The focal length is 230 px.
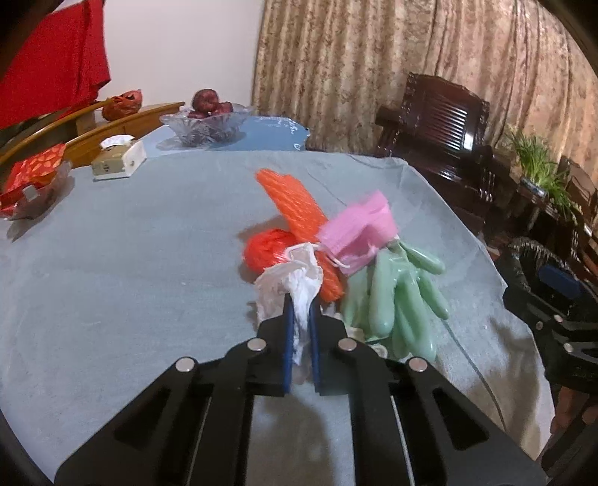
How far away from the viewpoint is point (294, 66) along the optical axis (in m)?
1.742

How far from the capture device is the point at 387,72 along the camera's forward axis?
57.07 inches

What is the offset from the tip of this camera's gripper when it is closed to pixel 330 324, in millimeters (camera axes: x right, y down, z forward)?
(12, -2, -39)

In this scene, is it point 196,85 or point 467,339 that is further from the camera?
point 196,85

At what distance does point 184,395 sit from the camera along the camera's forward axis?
0.158 feet

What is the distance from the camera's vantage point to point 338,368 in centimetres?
6.8

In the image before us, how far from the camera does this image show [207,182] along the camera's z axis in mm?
347

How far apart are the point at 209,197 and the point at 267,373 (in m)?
0.297

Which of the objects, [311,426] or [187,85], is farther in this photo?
[187,85]

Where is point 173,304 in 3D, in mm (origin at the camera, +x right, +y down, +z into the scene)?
(-111, 51, 174)

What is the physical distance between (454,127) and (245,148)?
1650 mm

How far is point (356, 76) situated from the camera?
160.9 cm

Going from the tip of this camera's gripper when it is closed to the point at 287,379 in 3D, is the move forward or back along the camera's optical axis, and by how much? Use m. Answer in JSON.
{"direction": "back", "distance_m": 0.067}

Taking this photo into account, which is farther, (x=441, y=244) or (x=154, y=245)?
(x=441, y=244)

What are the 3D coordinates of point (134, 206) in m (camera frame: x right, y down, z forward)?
(-0.255, -0.060, 0.283)

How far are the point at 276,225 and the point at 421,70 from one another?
198.5 cm

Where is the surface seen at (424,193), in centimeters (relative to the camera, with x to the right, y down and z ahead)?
(21.3, -8.9, 35.0)

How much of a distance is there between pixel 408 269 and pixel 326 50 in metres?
2.274

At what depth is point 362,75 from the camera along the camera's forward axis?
1580 mm

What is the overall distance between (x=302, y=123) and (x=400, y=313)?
2.296 metres

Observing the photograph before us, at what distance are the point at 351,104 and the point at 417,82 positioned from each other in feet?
2.220

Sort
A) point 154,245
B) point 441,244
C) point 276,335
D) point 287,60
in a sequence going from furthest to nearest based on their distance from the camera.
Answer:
point 287,60, point 441,244, point 154,245, point 276,335

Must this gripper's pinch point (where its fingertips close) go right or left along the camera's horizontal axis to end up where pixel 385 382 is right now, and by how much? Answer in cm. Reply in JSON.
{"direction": "right", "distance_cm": 2.5}

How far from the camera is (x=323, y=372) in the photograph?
66 millimetres

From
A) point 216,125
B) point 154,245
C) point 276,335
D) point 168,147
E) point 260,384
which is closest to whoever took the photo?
point 260,384

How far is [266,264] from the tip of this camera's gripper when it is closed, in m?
0.060

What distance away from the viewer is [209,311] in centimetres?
17.5
